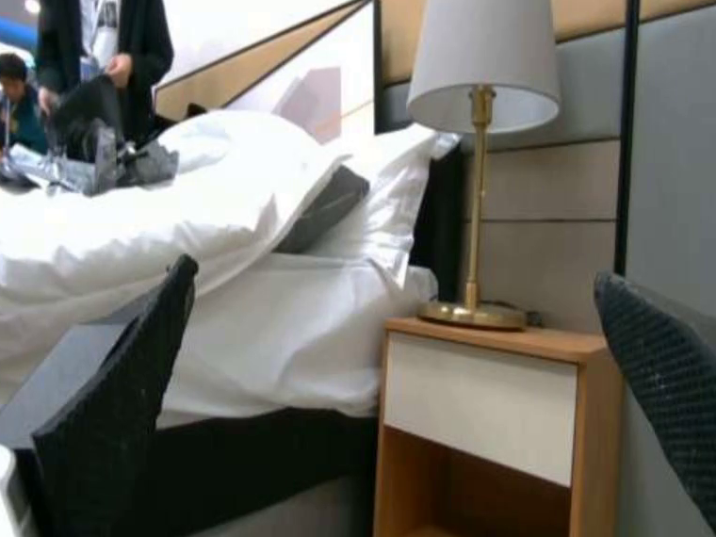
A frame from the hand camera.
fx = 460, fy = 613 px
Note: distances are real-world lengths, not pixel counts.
* **line length pixel [344, 263] to pixel [456, 504]:** 54 centimeters
* **pixel [39, 295] z distance from camera:** 49 centimeters
* **pixel [185, 39] depth (from camera):** 226 centimeters
* **depth at pixel [456, 504]:** 107 centimeters
* **viewer distance to pixel [368, 305]:** 88 centimeters
* **camera depth of pixel [344, 263]:** 87 centimeters
* **pixel [715, 148] depth (from camera):** 79 centimeters
